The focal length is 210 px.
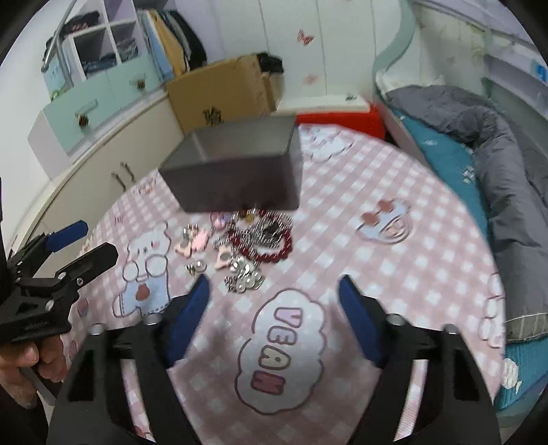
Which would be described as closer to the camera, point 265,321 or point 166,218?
point 265,321

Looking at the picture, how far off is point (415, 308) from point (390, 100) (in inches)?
54.46

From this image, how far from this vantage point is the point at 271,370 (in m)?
0.120

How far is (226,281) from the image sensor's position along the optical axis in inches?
6.85

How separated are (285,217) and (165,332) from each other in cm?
15.9

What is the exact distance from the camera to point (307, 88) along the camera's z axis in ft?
4.541

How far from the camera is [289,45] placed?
3.688ft

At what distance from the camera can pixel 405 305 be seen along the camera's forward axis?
0.129 metres

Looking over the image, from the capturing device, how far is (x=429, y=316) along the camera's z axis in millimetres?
116

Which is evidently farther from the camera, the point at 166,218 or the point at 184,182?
the point at 166,218

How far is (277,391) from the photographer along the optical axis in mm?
108

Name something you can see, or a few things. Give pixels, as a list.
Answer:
- dark red bead bracelet (274, 246)

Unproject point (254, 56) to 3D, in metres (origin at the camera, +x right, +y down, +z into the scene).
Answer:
(-0.108, -0.932, 0.915)

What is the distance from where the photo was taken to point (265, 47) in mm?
1155

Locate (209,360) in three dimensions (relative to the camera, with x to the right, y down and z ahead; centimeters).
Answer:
(-4.9, 10.4, 13.0)

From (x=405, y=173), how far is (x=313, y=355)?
8.84 inches

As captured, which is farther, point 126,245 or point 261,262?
point 126,245

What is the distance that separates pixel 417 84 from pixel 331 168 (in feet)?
5.069
